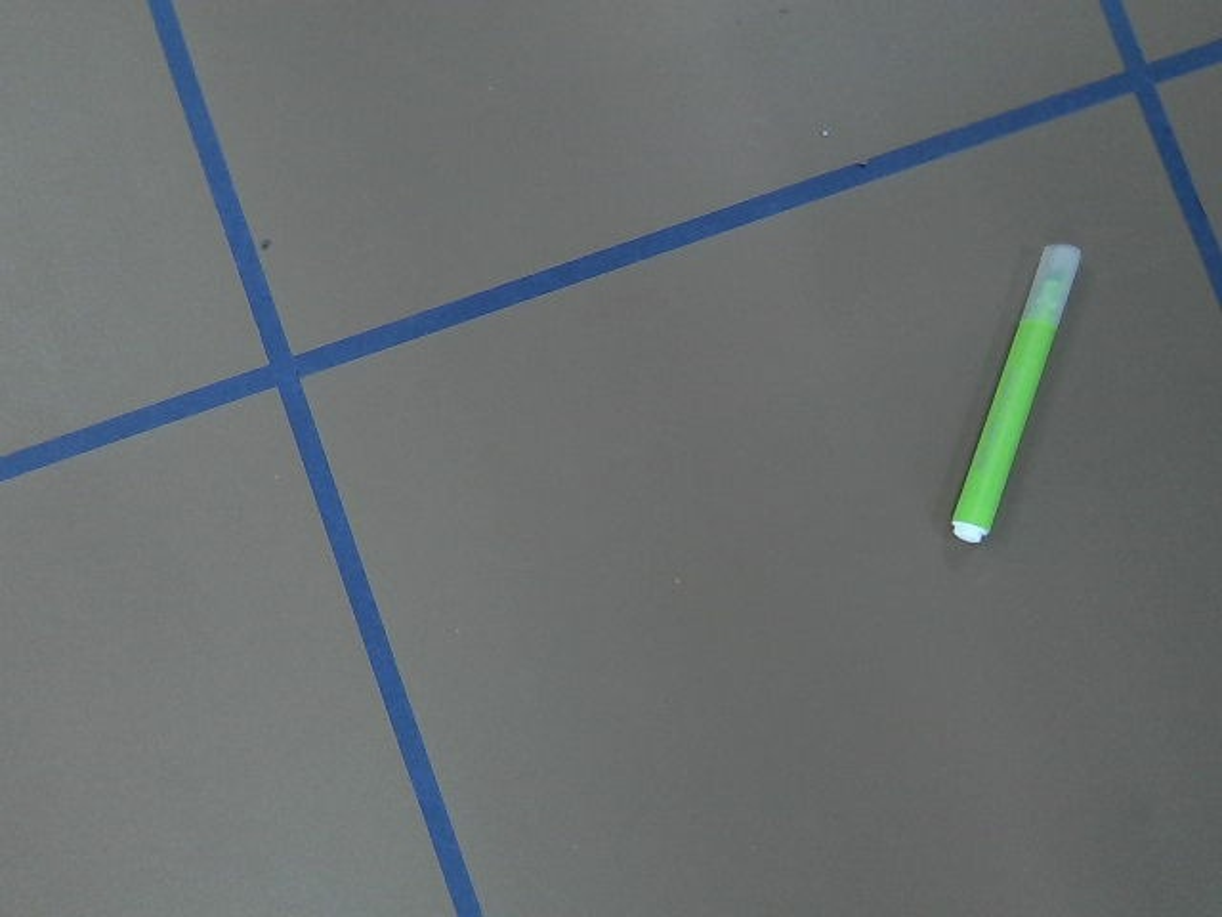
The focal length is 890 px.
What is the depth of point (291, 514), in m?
0.38
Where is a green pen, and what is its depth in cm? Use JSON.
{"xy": [974, 516], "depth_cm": 37.3}
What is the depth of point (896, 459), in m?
0.39
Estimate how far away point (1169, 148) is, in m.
0.40
